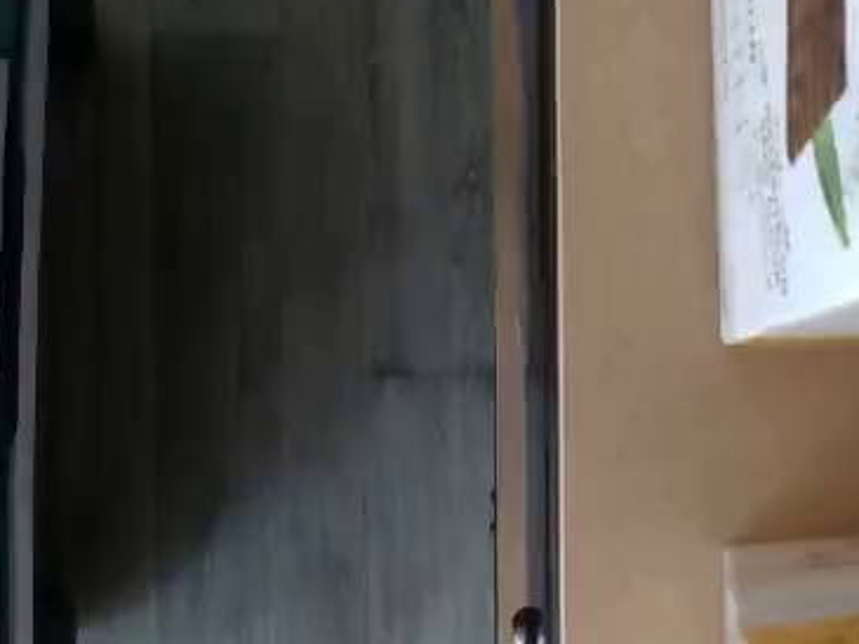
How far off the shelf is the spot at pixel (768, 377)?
~0.00 meters
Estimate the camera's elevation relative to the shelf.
~0.26 meters
